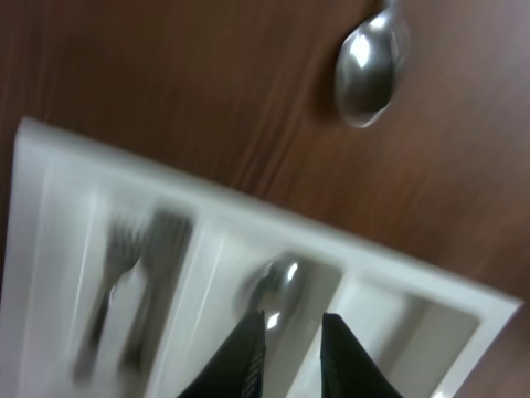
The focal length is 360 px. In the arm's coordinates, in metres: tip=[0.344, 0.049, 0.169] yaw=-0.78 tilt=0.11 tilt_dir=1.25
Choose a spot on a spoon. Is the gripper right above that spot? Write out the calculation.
Spoon: at (372, 53)
Spot straight below the gripper: (302, 165)
Offset right in the image ≈ 0.045 m
Offset up in the image ≈ 0.077 m
Image right, in the arm's axes = (cos(yaw), sin(yaw)) = (cos(-0.78), sin(-0.78)) = (0.711, -0.703)
Image up, in the arm's axes = (-sin(yaw), cos(yaw)) = (0.703, 0.711)
Move = offset right × image right + offset up × image up = 0.045 × (0.711, -0.703) + 0.077 × (0.703, 0.711) = (0.086, 0.023) m
Goal = tip + move = (0.344, 0.049) + (0.086, 0.023) = (0.430, 0.072) m
Length of the move = √(0.086² + 0.023²) = 0.089 m
Lined up (within 0.02 m)? 0.089 ≥ 0.02, so no
